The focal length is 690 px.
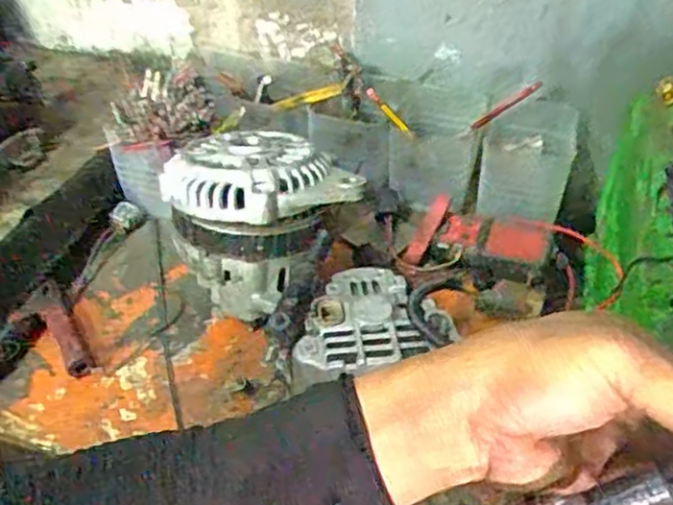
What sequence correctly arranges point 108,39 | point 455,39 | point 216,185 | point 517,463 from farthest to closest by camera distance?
point 108,39
point 455,39
point 216,185
point 517,463

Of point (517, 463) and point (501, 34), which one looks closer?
point (517, 463)

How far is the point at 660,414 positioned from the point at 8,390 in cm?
47.9

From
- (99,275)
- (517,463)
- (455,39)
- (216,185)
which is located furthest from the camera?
(455,39)

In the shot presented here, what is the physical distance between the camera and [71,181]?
0.67m

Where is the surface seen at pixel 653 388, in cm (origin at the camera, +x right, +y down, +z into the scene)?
(11.8, 5.1, 25.8)

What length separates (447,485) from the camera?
0.30 metres

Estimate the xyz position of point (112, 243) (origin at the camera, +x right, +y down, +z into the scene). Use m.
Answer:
(-0.223, -0.009, 0.690)

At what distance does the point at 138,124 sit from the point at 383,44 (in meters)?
0.28

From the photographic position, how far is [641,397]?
260 millimetres

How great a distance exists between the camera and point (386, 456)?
29.2 cm

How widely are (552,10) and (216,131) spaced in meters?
0.36

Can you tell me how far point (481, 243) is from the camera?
2.174 feet

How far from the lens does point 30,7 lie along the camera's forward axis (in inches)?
34.38

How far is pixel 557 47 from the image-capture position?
2.318 feet

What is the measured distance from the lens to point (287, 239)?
0.55 m

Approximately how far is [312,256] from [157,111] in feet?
0.66

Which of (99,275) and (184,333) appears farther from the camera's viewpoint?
(99,275)

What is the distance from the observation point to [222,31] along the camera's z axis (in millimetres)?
814

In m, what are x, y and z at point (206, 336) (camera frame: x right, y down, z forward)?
(-0.112, 0.072, 0.596)

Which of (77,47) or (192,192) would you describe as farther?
(77,47)

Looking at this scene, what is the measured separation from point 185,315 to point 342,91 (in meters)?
0.29

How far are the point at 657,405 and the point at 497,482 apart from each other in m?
0.07
